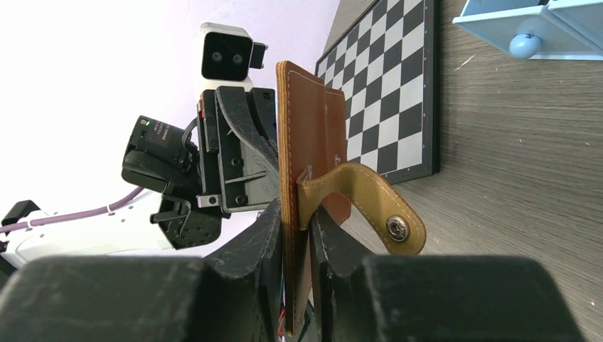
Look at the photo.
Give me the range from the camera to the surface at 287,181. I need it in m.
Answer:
approximately 0.115 meters
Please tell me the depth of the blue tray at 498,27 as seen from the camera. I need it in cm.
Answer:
approximately 22.0 centimeters
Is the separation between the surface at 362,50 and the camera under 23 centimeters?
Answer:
no
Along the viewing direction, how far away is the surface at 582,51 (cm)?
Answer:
approximately 21.1 centimeters
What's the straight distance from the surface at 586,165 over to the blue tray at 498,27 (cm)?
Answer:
approximately 11.3 centimeters
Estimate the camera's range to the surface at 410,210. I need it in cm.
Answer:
approximately 11.9 centimeters
